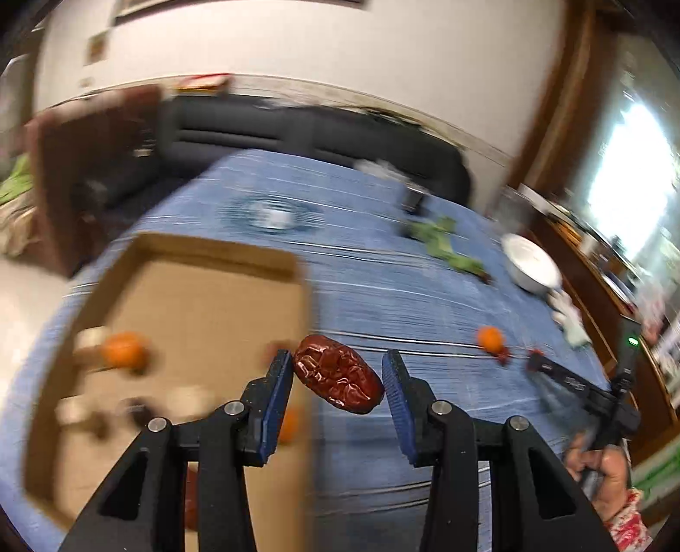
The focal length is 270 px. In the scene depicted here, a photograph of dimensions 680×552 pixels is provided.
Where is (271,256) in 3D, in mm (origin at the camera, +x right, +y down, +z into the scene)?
(-72, -21, 274)

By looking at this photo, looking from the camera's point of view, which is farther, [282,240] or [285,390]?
[282,240]

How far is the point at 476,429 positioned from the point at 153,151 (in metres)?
1.697

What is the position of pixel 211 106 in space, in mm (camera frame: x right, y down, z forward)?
(-679, -912, 1090)

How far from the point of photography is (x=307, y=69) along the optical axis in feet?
3.838

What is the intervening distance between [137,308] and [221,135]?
1.290 meters

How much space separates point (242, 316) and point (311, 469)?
0.152 m

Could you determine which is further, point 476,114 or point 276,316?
point 476,114

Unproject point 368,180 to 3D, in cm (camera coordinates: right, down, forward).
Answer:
(7.3, -24.5, 65.1)

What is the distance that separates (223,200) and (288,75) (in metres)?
1.302

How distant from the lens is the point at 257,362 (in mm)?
210

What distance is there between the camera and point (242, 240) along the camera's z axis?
0.335 metres

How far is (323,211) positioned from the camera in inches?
17.84

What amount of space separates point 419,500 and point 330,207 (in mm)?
449

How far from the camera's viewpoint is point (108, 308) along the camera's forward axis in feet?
0.613

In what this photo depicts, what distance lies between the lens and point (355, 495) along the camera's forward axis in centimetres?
14.5

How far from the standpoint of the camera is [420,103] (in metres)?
1.259

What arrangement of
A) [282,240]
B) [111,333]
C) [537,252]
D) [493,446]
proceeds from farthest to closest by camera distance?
[537,252] > [282,240] > [111,333] > [493,446]

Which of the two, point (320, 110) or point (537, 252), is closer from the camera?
point (537, 252)

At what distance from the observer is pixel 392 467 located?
0.168 meters

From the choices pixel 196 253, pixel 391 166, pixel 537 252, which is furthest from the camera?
pixel 391 166

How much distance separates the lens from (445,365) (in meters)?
0.264

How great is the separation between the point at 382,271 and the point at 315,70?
1429 millimetres
